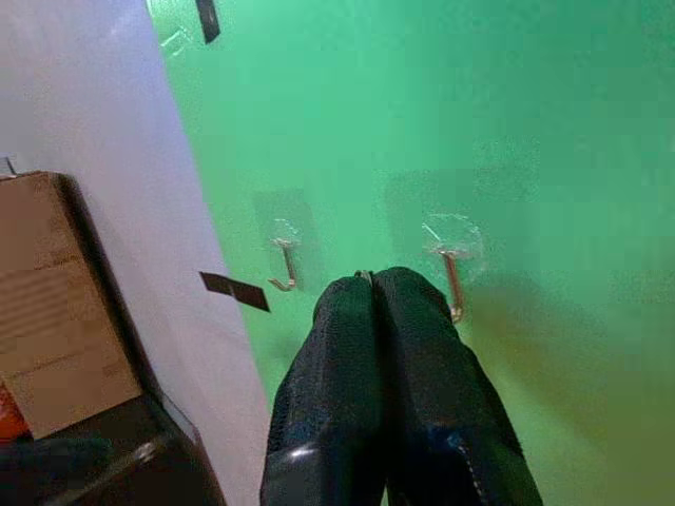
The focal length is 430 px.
Of point (90, 246) and point (263, 103), the shallower in depth is point (263, 103).
Between point (71, 203) and point (627, 253), the one lying at greater depth is point (71, 203).
Of point (543, 214) and point (325, 381), the one nearer the lens is point (325, 381).
Point (527, 176) is at a depth of 108 mm.
